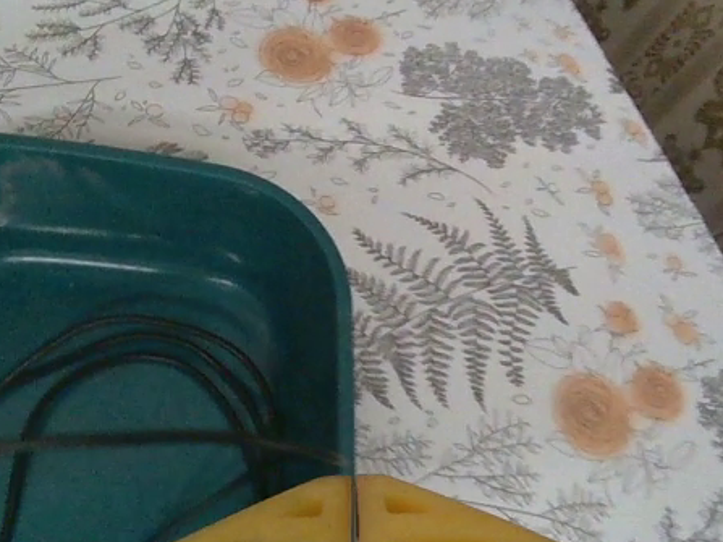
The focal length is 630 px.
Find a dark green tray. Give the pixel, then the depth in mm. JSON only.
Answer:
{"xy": [317, 285], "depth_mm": 223}

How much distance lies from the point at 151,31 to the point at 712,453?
1.147ft

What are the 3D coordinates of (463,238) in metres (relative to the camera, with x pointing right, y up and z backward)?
(0.051, 0.016, -0.320)

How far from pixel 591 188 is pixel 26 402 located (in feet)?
0.991

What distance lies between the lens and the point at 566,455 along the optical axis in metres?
0.284

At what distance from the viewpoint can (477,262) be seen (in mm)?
316

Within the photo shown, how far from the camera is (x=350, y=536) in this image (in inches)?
2.83

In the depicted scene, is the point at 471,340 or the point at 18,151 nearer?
the point at 18,151

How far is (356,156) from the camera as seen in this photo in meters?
0.324

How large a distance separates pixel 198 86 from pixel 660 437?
28.3 cm

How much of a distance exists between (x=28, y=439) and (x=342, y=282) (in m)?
0.124

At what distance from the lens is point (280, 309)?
25.4 cm

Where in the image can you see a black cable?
(147,335)

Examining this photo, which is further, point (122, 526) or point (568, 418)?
point (568, 418)

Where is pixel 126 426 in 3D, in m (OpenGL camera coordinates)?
(-0.088, -0.058, -0.233)

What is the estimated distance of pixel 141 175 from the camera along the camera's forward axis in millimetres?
216

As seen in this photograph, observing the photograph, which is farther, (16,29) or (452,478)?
(16,29)

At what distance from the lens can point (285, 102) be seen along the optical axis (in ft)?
1.069

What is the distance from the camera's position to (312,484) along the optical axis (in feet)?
0.285
